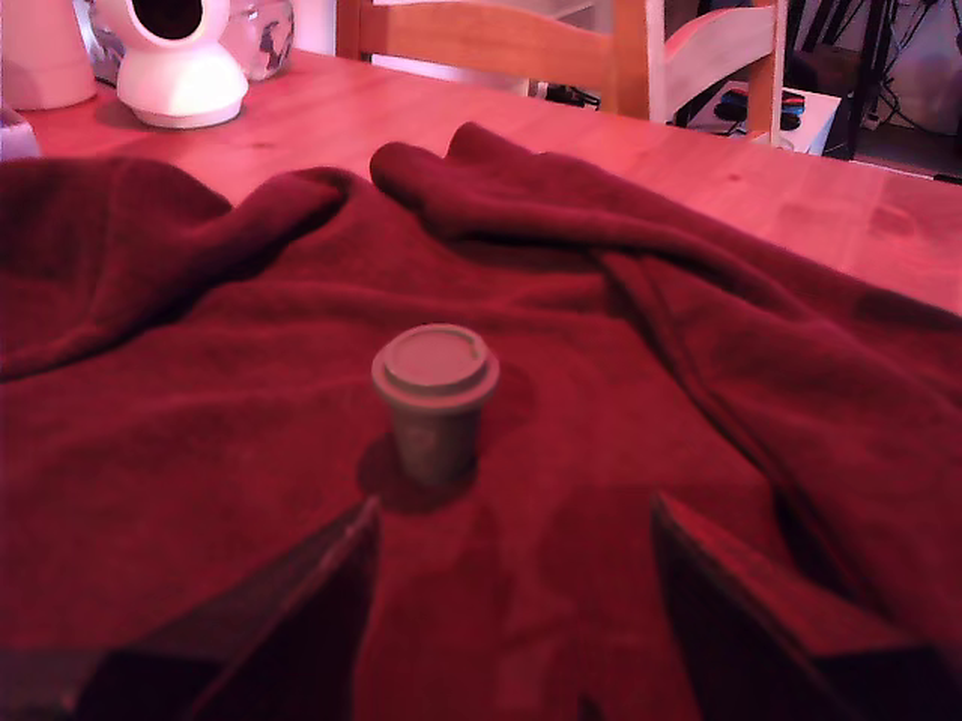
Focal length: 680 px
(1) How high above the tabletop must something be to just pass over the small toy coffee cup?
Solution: 44 mm.
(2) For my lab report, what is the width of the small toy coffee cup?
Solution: 31 mm.
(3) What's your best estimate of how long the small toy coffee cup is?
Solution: 45 mm.
